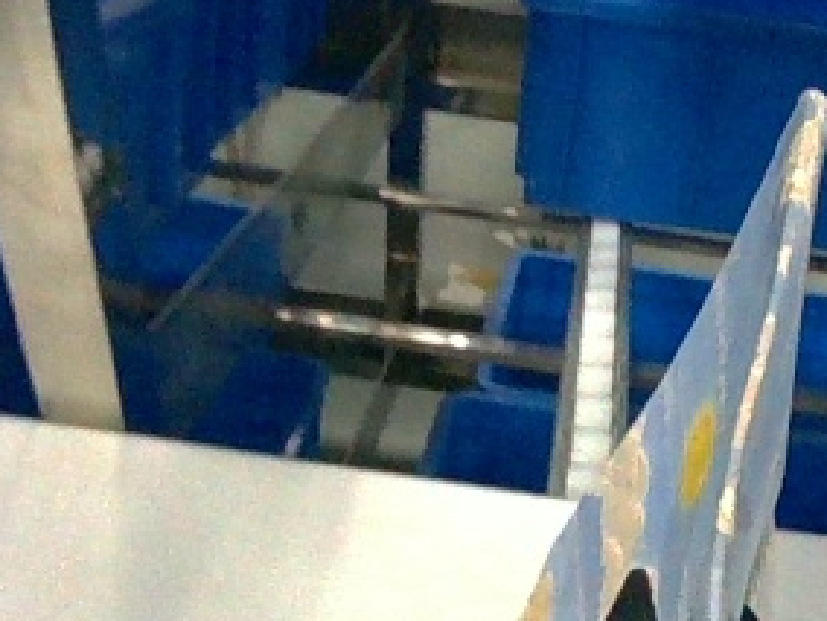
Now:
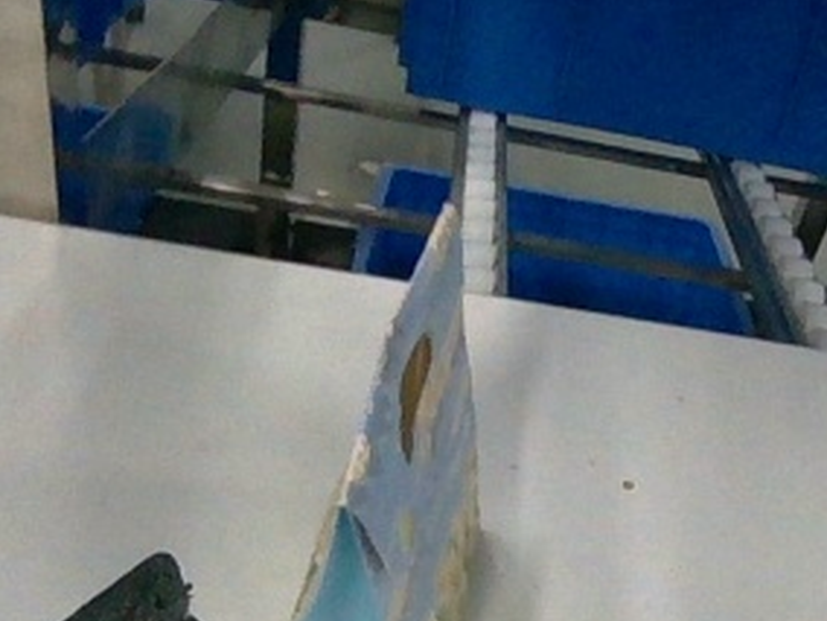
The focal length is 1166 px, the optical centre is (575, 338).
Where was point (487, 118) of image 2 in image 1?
[610, 230]
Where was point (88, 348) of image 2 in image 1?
[144, 595]
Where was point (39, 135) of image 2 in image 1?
[96, 347]
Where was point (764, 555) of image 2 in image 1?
out of view
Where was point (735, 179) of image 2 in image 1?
out of view
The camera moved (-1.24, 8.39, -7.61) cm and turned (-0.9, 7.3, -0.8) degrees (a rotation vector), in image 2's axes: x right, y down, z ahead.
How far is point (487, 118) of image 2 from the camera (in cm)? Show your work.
Match in image 1: (610, 230)
Lens distortion: small
With the camera's turn undone = (610, 230) rotated by (0.9, -7.3, 0.8) degrees = (463, 210)
Shift in y = 210 - 118 = 92 px
Pixels from centre = 210 - 338 = -128 px
Depth = (focal length * move down - pixels from centre * move ahead) / shift = (1166 * 8.39 - (-128) * (-7.61)) / 92 = (9782.74 - 974.08) / 92 = 8808.66 / 92 = 95.7 cm
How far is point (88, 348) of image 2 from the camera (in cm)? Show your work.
Match in image 1: (144, 595)
Lens distortion: small
With the camera's turn undone = (144, 595) rotated by (0.9, -7.3, 0.8) degrees = (-36, 583)
Shift in y = 583 - 348 = 235 px
Pixels from centre = 583 - 338 = 245 px
Depth = (focal length * move down - pixels from centre * move ahead) / shift = (1166 * 8.39 - 245 * (-7.61)) / 235 = (9782.74 - (-1864.45)) / 235 = 11647.19 / 235 = 49.6 cm
